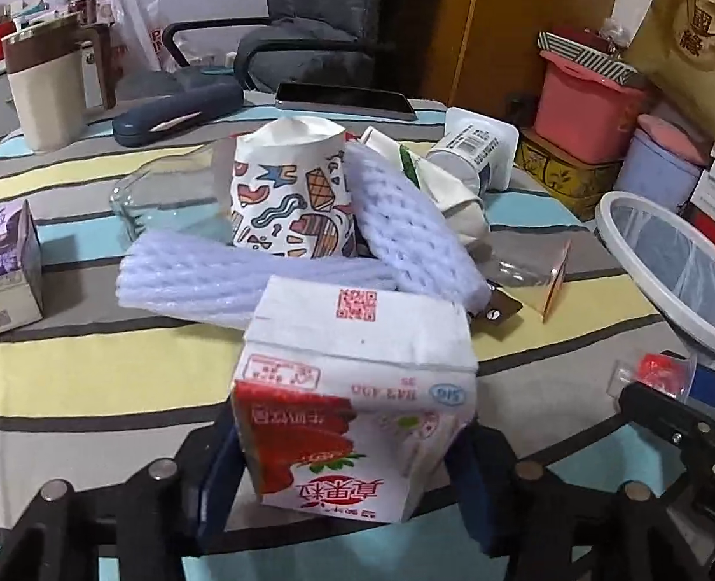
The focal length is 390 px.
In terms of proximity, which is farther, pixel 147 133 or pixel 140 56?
pixel 140 56

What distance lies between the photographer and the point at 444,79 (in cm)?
67.1

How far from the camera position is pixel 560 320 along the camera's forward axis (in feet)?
0.669

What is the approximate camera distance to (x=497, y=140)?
0.862ft

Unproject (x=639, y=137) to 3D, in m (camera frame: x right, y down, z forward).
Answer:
(0.612, -0.328, 0.636)

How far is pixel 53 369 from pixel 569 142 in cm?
91.6

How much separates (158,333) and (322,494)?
10.8cm

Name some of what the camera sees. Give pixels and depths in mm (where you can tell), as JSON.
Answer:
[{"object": "gold bag", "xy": [706, 43]}, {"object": "tablet", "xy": [342, 97], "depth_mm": 416}, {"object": "dark glasses case", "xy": [177, 110]}, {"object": "bin", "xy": [680, 273], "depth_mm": 376}, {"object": "beige jug", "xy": [42, 88], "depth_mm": 237}, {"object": "patterned paper cup", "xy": [285, 190], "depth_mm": 152}]

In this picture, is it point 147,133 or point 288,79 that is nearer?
point 147,133

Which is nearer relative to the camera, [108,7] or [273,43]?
[273,43]

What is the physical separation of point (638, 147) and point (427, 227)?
0.794 m

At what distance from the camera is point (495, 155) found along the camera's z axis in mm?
261

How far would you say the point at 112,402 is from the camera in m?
0.132

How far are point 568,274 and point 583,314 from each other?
3.8 cm

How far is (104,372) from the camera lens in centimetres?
14.1

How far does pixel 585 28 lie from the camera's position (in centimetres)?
65.8

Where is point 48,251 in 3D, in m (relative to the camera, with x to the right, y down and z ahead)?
(-0.190, -0.024, 0.185)

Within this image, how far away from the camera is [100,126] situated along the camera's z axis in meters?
0.323
